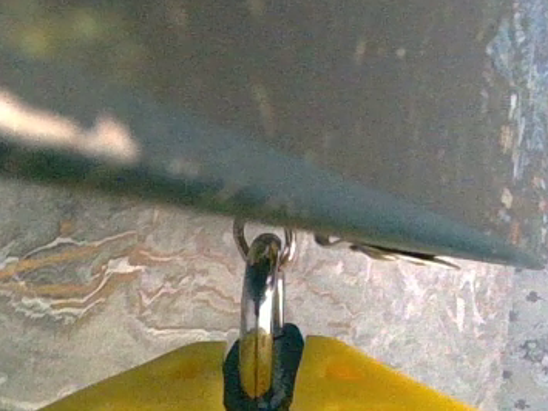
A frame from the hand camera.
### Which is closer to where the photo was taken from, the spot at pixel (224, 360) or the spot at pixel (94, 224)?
The spot at pixel (224, 360)

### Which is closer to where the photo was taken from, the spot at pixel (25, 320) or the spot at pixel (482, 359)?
The spot at pixel (25, 320)

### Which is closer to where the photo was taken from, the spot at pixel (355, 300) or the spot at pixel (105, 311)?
The spot at pixel (105, 311)

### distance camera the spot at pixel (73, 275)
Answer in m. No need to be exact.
0.12 meters

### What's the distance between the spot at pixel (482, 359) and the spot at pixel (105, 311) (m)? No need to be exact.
0.46 meters

